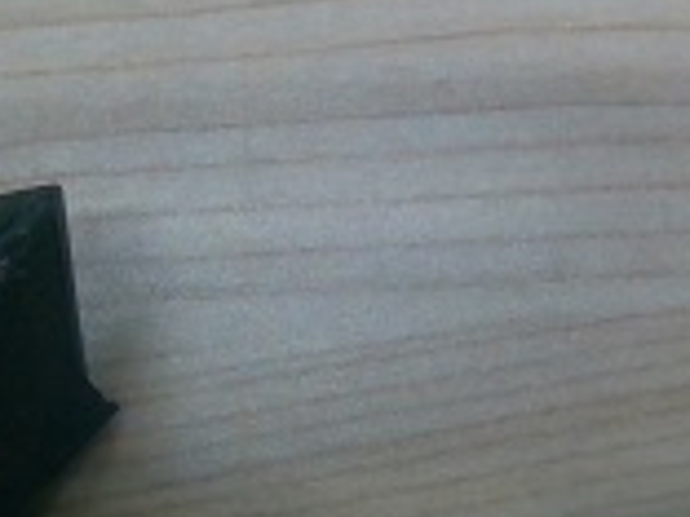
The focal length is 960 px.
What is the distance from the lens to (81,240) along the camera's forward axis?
110 millimetres

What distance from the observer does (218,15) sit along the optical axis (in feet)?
0.389

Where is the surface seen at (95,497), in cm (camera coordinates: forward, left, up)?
(9.9, 2.4, -2.3)

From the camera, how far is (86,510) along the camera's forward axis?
0.099 metres

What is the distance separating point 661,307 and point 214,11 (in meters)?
0.064

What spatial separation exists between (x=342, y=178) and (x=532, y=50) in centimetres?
2.8

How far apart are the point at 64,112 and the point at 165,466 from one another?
4.4 cm

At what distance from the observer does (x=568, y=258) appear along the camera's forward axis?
0.337 ft

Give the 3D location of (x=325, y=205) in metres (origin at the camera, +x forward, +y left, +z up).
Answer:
(0.108, 0.002, 0.006)

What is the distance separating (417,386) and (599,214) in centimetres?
2.8

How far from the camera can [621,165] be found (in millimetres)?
106

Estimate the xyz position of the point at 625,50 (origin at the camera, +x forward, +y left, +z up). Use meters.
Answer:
(0.112, -0.034, 0.025)

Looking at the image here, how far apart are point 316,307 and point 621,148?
0.039 metres

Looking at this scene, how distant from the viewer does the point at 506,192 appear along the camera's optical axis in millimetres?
106

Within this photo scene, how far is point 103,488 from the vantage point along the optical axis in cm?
9.9

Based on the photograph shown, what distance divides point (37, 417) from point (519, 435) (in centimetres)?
4.5

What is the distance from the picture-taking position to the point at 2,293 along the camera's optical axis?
7.7cm

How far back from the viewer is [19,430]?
0.080 m
